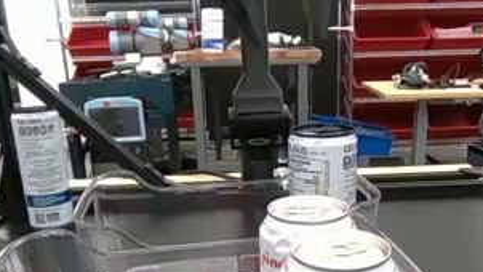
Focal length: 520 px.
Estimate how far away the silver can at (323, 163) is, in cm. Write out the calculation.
Actual size: about 5.6 cm
Edge pixels: (287, 162), (355, 164)
Size in the image = sqrt((355 - 287)^2 + (164 - 162)^2) = 68 px
Depth = focal length * actual size / size in the image = 520 * 5.6 / 68 = 42.8 cm
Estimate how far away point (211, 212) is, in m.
0.72
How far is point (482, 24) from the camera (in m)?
2.86
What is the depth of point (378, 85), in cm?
228.5
